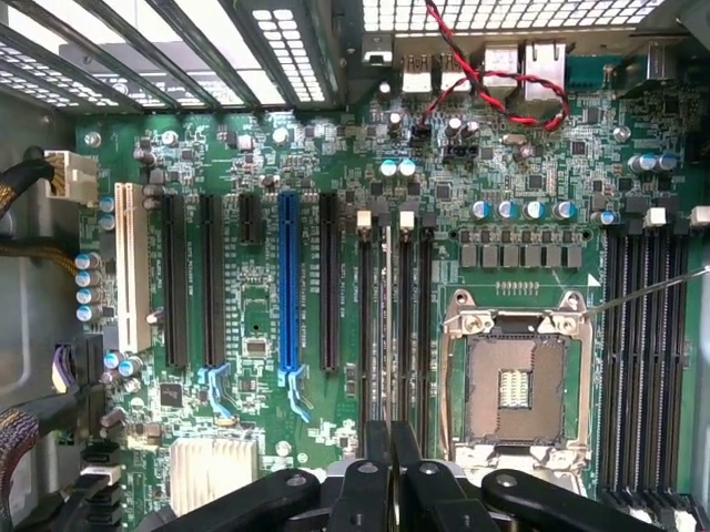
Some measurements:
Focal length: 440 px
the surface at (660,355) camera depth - 0.22 m
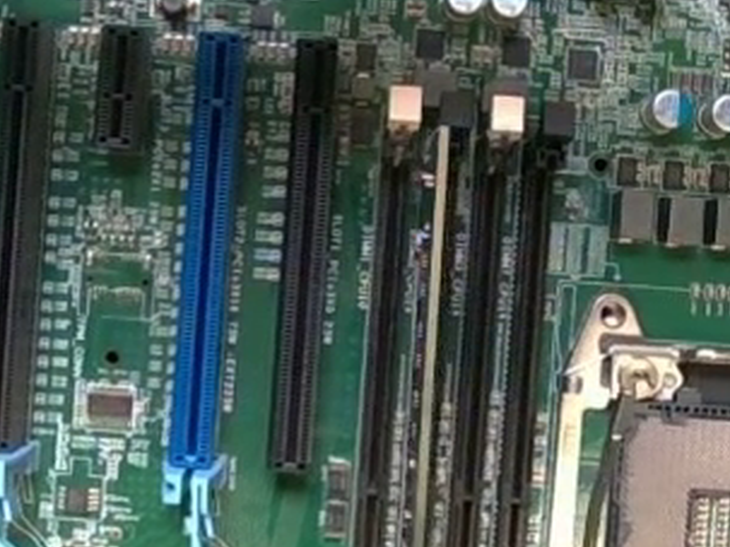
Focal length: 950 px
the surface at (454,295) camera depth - 0.21 m
